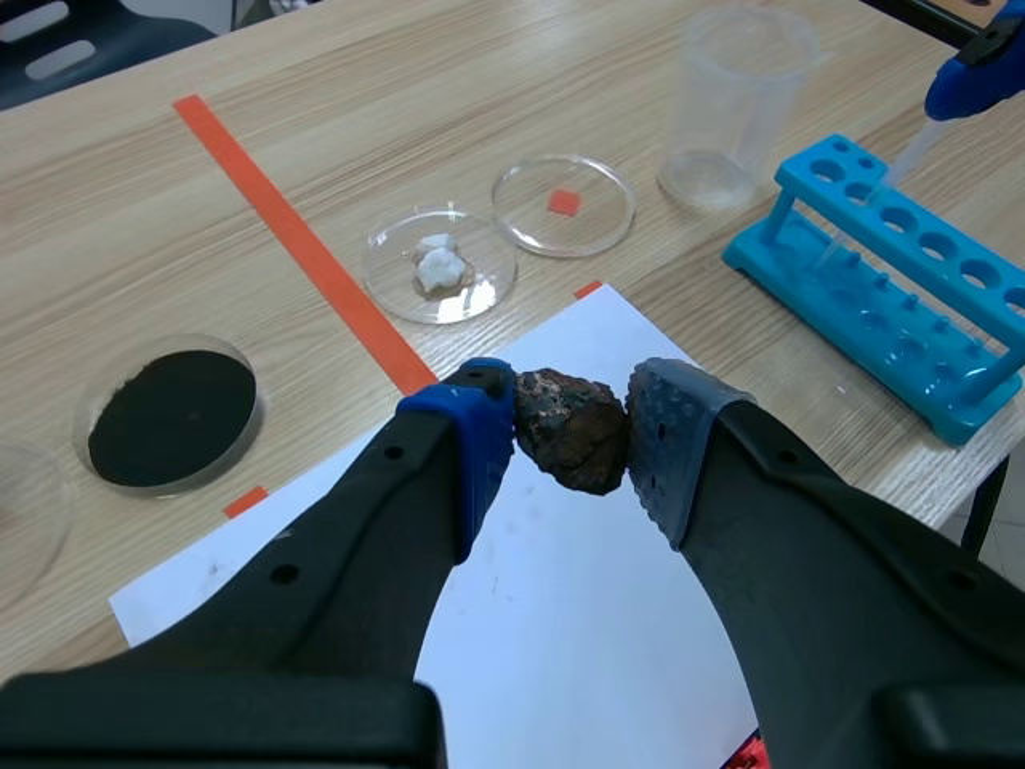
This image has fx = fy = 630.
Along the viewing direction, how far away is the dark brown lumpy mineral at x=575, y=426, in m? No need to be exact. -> 0.14
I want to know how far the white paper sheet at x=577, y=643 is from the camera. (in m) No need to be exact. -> 0.27
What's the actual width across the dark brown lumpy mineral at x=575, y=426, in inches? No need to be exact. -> 1
